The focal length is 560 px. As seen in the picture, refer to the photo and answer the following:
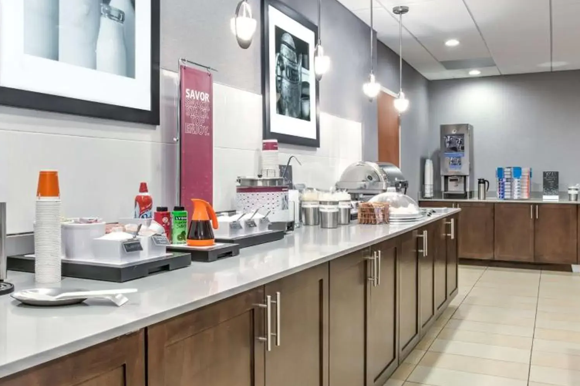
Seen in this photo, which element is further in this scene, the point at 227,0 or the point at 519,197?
the point at 519,197

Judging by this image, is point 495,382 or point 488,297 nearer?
point 495,382

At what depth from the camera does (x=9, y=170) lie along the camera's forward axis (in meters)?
1.88

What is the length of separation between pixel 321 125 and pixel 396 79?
2600 mm

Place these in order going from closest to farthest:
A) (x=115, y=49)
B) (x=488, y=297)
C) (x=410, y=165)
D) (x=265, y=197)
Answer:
(x=115, y=49) < (x=265, y=197) < (x=488, y=297) < (x=410, y=165)

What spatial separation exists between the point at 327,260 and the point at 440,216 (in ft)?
8.21

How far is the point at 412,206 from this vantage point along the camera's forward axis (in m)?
4.01

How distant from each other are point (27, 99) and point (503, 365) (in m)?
3.17

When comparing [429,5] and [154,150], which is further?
[429,5]

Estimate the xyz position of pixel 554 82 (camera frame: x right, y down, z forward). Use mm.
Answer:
(3741, -1574, 8248)

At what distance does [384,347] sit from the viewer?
3.04 m

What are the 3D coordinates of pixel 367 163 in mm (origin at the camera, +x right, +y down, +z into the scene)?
(632, -241, 4705)

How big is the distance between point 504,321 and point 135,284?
3.93 meters

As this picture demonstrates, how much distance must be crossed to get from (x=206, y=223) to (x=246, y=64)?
5.14ft

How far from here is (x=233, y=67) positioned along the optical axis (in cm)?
330

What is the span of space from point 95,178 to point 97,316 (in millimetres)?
1112

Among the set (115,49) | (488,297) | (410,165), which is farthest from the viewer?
(410,165)

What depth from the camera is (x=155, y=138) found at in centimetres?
261

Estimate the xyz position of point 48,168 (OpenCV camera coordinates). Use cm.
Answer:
(-89, -9, 204)

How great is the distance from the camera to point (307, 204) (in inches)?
136

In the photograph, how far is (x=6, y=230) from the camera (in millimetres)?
1766

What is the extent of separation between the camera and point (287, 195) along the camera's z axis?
10.1ft

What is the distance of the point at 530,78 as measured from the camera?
837 cm
